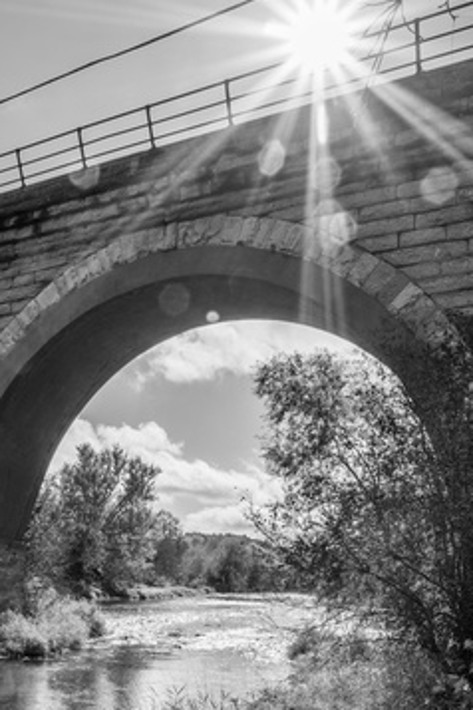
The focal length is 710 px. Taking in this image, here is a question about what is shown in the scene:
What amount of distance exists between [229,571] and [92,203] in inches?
1636

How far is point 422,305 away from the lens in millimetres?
9764

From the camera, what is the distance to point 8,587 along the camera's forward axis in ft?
45.4

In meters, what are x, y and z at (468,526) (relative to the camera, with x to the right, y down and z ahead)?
(1.93, 1.45, 5.99)

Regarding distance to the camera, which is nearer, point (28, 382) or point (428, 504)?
point (428, 504)

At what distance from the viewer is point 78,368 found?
47.9 feet

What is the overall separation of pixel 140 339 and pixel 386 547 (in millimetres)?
9597

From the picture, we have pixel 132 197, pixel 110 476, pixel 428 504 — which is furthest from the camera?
pixel 110 476

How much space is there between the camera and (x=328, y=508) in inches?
265

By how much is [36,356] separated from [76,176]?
3371mm

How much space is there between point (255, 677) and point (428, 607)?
16.9 feet

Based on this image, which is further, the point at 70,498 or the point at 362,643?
the point at 70,498

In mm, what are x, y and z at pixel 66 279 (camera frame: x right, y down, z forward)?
(-3102, -1330, 13000)

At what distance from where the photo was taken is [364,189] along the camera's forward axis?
1071 cm

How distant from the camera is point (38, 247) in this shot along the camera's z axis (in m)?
13.6

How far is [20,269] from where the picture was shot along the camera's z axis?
44.9 feet

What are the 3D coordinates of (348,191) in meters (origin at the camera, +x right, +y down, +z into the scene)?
(1.56, -2.26, 10.82)

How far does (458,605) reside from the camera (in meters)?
6.06

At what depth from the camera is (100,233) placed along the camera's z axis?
42.6 feet

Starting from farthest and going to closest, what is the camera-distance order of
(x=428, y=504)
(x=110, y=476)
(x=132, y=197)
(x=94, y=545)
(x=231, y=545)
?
(x=231, y=545) → (x=110, y=476) → (x=94, y=545) → (x=132, y=197) → (x=428, y=504)

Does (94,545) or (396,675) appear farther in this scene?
(94,545)

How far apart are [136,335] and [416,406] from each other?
888 cm

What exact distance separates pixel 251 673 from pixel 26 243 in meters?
8.87
